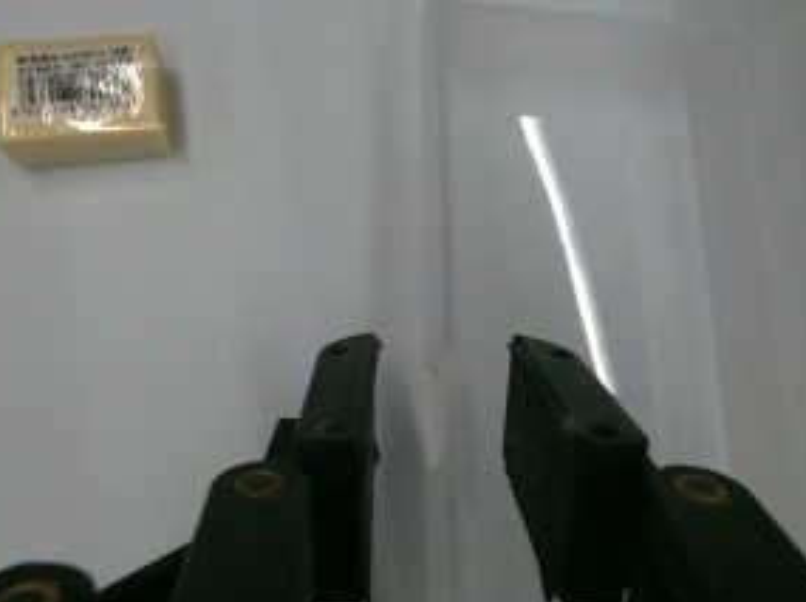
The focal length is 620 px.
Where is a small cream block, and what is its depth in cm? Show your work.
Location: (80, 114)
Endpoints: (73, 40), (84, 161)
Apparent span = sqrt((84 - 73)^2 + (161 - 40)^2) = 121 px
Actual span ≈ 2.4 cm
Distance from the camera = focal length * actual span / apparent span = 620 * 2.4 / 121 = 12.3 cm
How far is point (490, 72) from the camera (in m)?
0.150
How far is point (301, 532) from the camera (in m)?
0.062
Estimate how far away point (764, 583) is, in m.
0.055
